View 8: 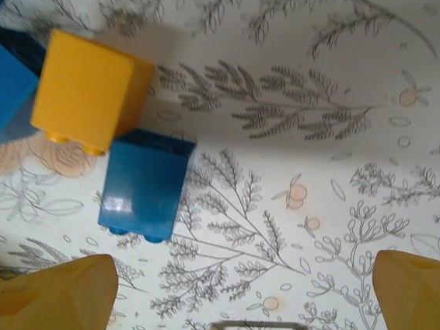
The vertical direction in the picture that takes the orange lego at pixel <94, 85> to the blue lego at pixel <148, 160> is down.
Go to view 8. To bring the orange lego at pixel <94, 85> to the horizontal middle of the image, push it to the right.
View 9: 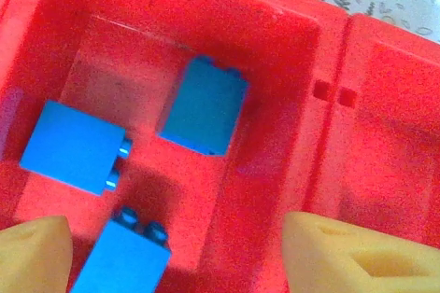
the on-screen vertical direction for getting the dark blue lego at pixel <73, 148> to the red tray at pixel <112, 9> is up
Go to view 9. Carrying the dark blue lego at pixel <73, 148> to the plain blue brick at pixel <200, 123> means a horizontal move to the right in the frame.
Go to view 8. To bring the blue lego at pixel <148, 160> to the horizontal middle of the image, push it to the right.
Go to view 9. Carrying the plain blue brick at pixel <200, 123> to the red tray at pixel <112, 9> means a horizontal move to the left in the frame.
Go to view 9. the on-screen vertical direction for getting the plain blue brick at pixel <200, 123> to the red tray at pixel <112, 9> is up
